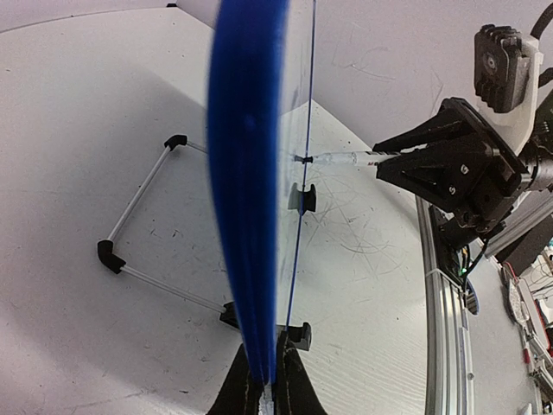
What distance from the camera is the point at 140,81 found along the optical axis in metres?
0.326

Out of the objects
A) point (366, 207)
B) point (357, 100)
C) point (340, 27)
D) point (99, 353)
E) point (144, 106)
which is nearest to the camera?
point (99, 353)

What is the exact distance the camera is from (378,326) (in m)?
0.288

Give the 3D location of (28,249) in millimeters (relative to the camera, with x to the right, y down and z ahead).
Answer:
(-163, 32, 152)

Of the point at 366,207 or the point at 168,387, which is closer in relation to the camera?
the point at 168,387

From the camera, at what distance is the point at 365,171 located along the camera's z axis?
0.513 meters

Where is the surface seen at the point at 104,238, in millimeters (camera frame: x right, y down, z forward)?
(-121, 27, 192)

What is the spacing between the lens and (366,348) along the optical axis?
25.9 cm

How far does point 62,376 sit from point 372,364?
0.264 m

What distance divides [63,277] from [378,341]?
0.958 ft

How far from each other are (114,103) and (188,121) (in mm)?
90

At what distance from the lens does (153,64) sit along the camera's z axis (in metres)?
0.366

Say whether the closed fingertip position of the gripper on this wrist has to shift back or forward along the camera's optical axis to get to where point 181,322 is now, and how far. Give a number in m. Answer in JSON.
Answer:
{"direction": "forward", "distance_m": 0.094}

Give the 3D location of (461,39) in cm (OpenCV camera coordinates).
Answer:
(39.2, -33.0, 44.7)

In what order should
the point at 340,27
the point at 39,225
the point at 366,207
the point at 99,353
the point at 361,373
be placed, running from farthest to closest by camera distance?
the point at 340,27
the point at 366,207
the point at 361,373
the point at 39,225
the point at 99,353

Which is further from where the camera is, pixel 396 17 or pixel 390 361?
pixel 396 17

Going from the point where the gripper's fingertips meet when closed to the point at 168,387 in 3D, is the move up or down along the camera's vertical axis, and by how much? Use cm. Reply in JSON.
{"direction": "down", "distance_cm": 6.6}

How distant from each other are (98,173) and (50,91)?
0.420 ft

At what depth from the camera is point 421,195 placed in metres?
0.195

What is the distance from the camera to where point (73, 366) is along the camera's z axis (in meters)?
0.130

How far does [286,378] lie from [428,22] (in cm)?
64.4

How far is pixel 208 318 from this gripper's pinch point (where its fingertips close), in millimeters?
121

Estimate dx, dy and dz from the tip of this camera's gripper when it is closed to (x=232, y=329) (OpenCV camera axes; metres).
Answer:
(-0.028, 0.044, 0.111)

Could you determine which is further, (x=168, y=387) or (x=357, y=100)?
(x=357, y=100)

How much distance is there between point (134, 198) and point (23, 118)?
0.467 feet

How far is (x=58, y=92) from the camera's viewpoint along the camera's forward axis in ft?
0.793

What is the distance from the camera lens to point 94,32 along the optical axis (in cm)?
34.0
